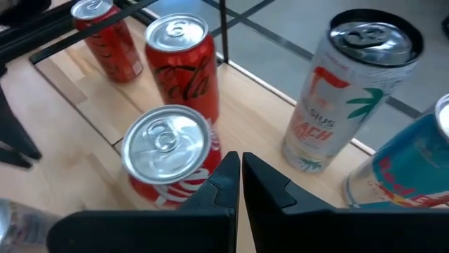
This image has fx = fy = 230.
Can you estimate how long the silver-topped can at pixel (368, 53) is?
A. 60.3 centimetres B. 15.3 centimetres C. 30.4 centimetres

B

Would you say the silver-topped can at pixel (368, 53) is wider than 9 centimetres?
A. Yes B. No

B

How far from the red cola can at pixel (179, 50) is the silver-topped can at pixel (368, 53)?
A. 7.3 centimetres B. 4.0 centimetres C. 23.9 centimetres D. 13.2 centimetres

D

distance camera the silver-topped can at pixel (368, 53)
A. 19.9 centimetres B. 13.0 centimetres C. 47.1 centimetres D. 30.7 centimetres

B

